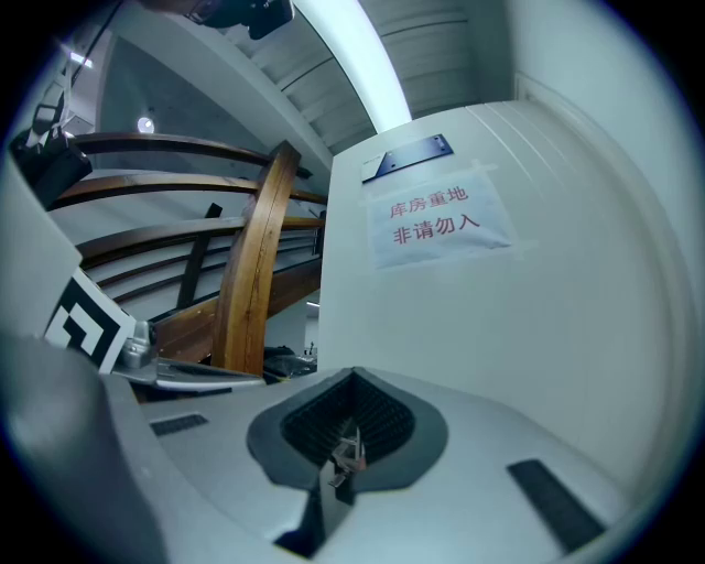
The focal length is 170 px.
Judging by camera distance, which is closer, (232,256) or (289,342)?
(232,256)

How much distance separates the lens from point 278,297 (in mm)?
785

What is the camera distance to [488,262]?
0.801 feet

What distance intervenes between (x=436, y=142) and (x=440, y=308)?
0.452 meters

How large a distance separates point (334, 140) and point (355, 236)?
3.396 ft

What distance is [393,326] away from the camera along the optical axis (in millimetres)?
307

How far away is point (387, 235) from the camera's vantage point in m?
0.365

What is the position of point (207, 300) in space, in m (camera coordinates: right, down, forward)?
(-0.536, 0.060, 0.494)

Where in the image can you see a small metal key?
(344,456)

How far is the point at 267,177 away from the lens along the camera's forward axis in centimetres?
62.8

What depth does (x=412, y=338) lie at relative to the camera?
0.928 feet

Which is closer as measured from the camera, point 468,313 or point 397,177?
point 468,313

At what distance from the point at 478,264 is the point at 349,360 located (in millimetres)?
314

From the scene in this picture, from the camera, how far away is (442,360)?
0.247 m

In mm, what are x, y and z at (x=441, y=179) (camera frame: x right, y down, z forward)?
(205, -246, 326)

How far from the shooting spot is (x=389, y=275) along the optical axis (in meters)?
0.338

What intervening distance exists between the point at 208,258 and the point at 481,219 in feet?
7.031

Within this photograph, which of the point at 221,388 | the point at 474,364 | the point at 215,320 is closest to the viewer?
the point at 221,388
